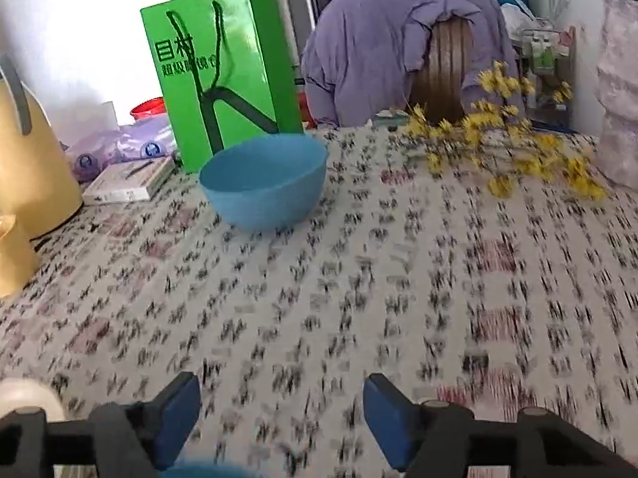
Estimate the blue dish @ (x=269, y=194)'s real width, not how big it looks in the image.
~13.0 centimeters
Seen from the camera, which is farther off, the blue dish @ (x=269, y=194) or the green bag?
the green bag
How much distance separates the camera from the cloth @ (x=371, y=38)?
~108.4 centimeters
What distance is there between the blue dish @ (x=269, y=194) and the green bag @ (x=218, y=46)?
~25.3 centimeters
